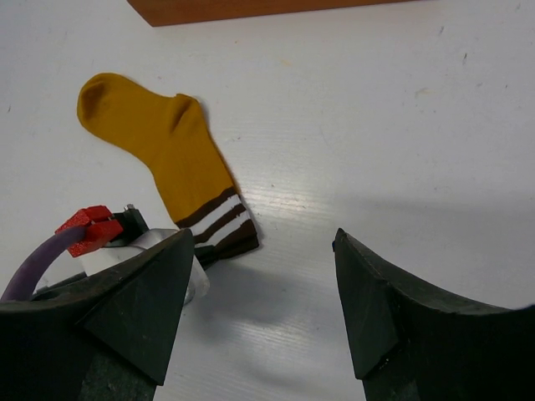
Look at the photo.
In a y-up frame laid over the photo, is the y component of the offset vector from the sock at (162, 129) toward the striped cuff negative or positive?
Negative.
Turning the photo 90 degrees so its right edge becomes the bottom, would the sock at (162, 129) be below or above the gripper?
Above.
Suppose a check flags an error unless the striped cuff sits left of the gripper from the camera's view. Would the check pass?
Yes.
